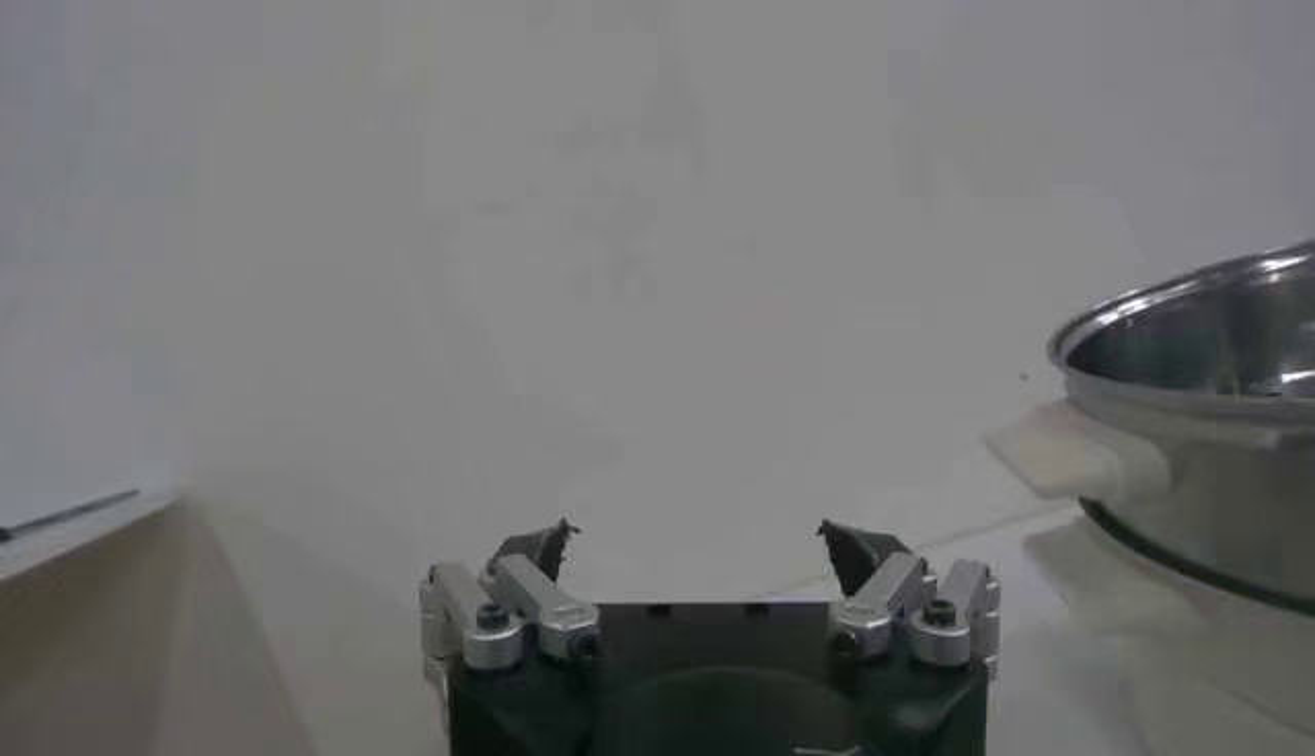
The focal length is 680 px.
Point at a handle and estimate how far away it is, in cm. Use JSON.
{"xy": [1075, 457], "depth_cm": 27.8}
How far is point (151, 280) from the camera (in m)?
0.563
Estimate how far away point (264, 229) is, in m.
0.559
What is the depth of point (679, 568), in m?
0.634
